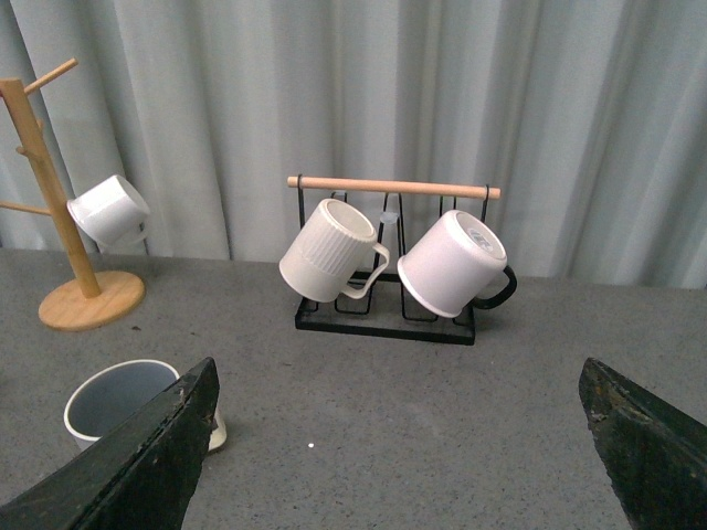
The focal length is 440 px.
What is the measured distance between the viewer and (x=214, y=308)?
0.599 m

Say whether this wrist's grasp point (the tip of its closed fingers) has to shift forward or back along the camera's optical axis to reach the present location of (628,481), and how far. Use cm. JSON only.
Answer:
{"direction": "back", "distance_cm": 1.7}

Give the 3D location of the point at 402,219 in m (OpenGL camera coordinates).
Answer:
(0.060, 0.063, -0.545)

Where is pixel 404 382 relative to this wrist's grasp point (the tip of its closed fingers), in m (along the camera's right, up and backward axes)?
(0.047, -0.100, -0.381)

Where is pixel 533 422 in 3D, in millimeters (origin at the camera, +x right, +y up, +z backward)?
(177, -151, -435)

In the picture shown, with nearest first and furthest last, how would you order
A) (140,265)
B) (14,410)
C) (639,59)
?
(14,410), (639,59), (140,265)

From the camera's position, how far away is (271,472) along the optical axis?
15.27 inches

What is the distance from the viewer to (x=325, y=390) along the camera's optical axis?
1.547 feet

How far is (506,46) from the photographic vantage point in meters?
0.539

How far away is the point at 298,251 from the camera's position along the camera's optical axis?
499 mm

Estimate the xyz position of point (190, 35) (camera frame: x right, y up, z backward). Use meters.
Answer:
(-0.206, 0.296, -0.550)

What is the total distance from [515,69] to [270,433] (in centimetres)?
52.9

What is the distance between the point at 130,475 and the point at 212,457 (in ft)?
1.230

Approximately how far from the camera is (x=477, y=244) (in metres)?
0.451

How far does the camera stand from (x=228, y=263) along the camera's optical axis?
706 mm

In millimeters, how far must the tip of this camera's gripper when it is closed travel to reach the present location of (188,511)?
342

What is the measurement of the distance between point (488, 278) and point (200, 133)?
432mm

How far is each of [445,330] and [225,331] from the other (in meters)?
0.277

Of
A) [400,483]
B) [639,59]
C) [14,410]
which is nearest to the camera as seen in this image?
[400,483]

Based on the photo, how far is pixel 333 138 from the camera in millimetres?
625

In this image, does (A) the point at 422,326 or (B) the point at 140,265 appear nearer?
(A) the point at 422,326

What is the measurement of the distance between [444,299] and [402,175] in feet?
0.761

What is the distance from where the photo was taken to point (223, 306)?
0.604m

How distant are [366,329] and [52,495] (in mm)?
491

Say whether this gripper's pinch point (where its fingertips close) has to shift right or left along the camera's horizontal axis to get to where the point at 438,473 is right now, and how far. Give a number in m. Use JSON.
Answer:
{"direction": "right", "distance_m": 0.066}

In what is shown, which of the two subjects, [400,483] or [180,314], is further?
[180,314]

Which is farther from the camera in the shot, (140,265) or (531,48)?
(140,265)
